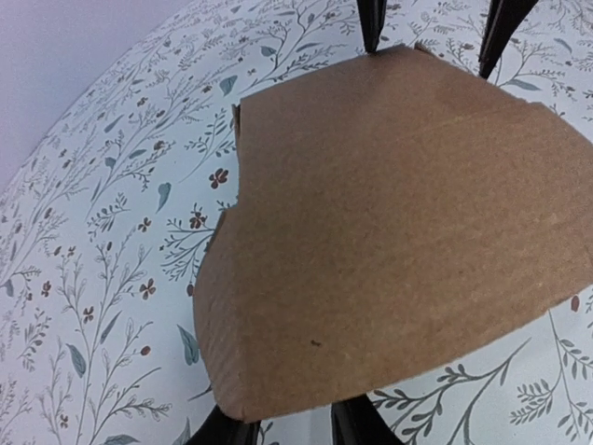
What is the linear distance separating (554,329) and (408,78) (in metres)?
0.139

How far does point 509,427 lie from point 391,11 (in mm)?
377

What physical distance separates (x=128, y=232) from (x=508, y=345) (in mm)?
261

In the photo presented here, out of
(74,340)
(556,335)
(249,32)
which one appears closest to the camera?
(556,335)

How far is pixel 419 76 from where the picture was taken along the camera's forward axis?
0.117m

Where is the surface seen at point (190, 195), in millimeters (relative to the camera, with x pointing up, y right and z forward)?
(20, -78, 225)

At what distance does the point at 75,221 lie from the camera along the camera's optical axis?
0.844 ft

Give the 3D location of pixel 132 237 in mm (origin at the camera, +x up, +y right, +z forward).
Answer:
(-12, -126, 222)

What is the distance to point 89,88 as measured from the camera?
44.2cm

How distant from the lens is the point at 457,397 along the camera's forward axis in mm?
117

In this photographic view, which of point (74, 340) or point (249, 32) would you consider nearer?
point (74, 340)

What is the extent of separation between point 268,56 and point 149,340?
28.1cm

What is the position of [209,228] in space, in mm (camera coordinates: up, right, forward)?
(-4, -58, 204)

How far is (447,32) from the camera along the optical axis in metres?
0.247

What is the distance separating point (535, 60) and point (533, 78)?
3.3cm

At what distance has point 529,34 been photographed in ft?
0.722

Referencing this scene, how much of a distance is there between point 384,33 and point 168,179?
24.6 cm

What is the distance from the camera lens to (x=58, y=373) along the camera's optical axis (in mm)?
179

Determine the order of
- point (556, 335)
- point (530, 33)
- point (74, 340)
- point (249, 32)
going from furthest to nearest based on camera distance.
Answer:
point (249, 32)
point (530, 33)
point (74, 340)
point (556, 335)

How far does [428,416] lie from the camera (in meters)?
0.117

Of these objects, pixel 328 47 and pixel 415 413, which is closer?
pixel 415 413

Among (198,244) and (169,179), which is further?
(169,179)

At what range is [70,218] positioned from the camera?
26.4 centimetres
